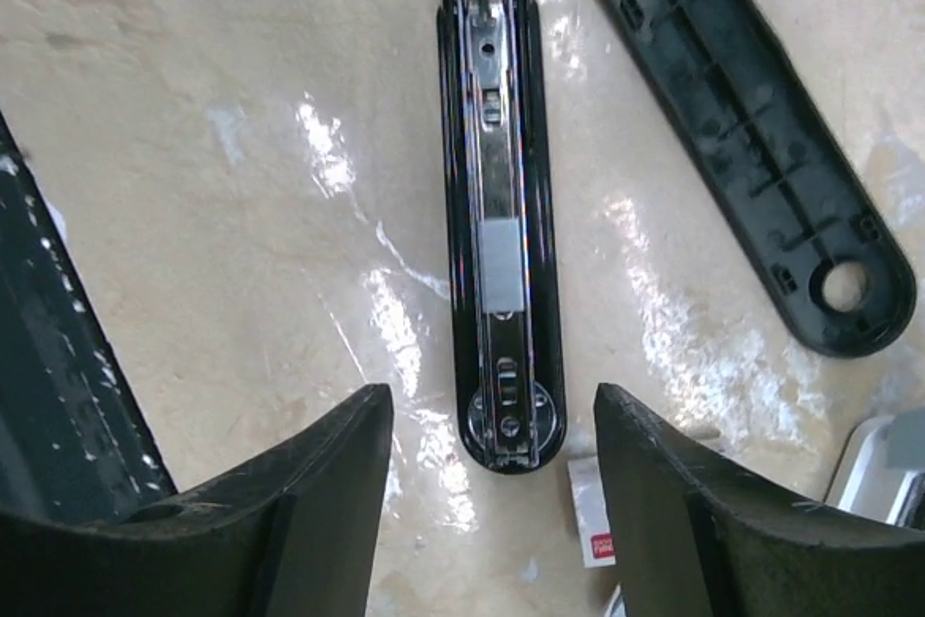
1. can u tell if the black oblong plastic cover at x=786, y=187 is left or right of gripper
From what I can see, right.
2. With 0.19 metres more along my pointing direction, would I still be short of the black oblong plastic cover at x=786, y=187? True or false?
false
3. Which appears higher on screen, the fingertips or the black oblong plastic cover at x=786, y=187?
In the picture, the black oblong plastic cover at x=786, y=187 appears higher than the fingertips.
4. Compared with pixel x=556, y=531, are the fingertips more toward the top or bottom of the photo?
The fingertips are nearer the top of the photo than pixel x=556, y=531.
